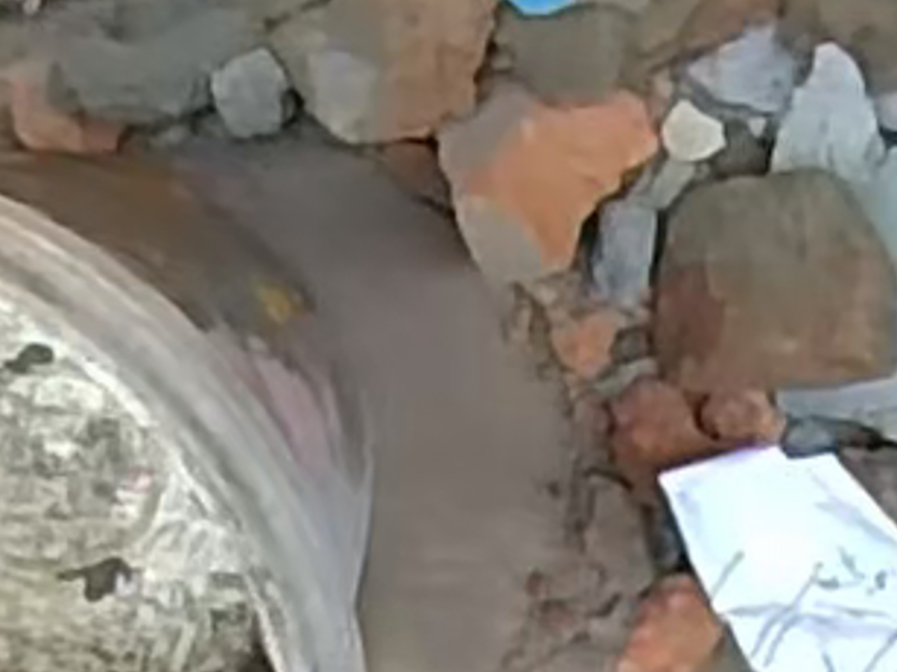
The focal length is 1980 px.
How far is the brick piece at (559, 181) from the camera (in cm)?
78.8
